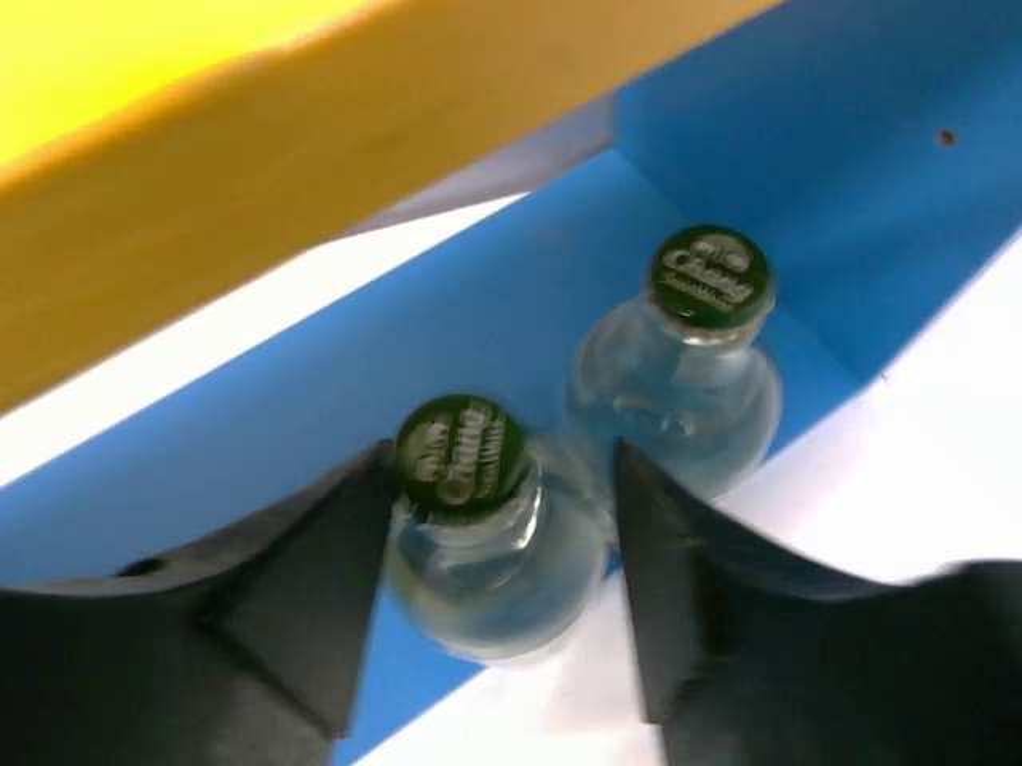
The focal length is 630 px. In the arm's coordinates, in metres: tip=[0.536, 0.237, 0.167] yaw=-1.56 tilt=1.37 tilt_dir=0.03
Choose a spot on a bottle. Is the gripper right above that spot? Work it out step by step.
Bottle: pixel (495, 565)
Where the gripper would land: (501, 457)
Gap right in the picture: about -0.001 m
Gap up in the picture: about -0.024 m
Picture right, in the arm's axes = (cos(yaw), sin(yaw)) = (cos(-1.56), sin(-1.56)) = (0.011, -1.000)
Picture up, in the arm's axes = (-sin(yaw), cos(yaw)) = (1.000, 0.011)
Move = gap right * picture right + gap up * picture up = -0.001 * (0.011, -1.000) + (-0.024) * (1.000, 0.011) = (-0.024, 0.001) m
New position = tip + move = (0.536, 0.237) + (-0.024, 0.001) = (0.512, 0.238) m
Length of the move = sqrt((-0.024)^2 + 0.001^2) = 0.024 m
Lined up (within 0.02 m)? 0.024 >= 0.02, so no
